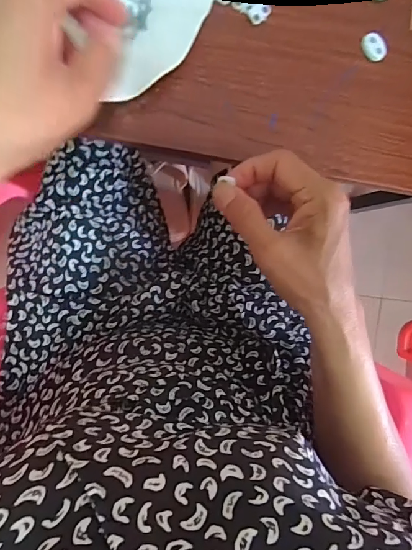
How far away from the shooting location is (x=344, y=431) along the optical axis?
12.34 inches

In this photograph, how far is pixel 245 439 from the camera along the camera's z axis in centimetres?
22.1

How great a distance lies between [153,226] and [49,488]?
320 mm

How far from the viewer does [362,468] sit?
30.7cm

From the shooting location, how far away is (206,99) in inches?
12.44

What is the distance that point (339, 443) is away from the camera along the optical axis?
31.9 centimetres

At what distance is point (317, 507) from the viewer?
187 mm

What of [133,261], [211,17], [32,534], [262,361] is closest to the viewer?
[32,534]

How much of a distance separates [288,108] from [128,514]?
30.5 cm

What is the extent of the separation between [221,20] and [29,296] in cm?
30.8

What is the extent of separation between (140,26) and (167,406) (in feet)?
0.962

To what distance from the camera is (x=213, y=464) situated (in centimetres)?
20.0

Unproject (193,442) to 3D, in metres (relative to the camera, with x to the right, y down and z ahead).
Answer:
(-0.007, 0.092, 0.213)

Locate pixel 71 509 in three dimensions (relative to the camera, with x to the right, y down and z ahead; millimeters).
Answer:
(-58, 102, 168)

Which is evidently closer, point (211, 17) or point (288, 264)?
point (288, 264)

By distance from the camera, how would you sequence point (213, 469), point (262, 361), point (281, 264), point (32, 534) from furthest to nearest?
1. point (262, 361)
2. point (281, 264)
3. point (213, 469)
4. point (32, 534)

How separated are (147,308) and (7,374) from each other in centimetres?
15.8

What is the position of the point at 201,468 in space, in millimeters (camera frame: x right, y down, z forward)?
(-2, 99, 198)

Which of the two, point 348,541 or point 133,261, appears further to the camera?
point 133,261

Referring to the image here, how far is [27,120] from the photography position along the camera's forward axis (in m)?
0.190

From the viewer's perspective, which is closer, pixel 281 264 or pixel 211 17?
pixel 281 264

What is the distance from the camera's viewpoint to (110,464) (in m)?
0.187

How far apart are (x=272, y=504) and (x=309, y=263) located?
0.450 feet
